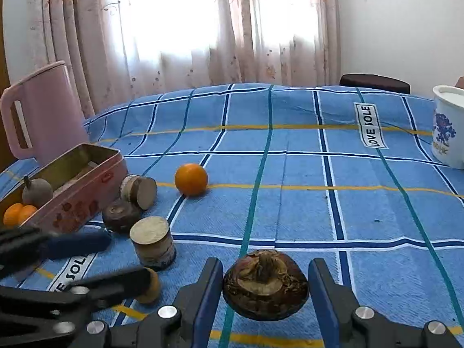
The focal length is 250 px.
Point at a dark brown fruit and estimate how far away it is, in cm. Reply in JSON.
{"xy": [264, 285], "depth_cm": 11.0}
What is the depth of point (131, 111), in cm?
45.2
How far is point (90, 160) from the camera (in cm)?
33.7
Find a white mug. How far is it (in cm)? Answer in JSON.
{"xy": [463, 114], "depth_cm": 22.2}
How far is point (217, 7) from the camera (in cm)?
109.1
